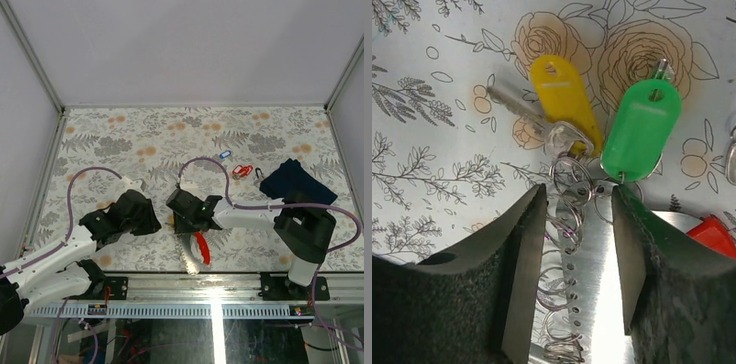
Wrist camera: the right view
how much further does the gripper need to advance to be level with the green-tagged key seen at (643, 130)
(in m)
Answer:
0.010 m from the fingertips.
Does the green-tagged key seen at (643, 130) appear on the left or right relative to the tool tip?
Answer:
From what I can see, right.
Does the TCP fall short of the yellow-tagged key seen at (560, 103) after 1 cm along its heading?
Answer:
Yep
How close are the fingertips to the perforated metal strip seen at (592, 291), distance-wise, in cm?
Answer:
Approximately 7.2 cm.
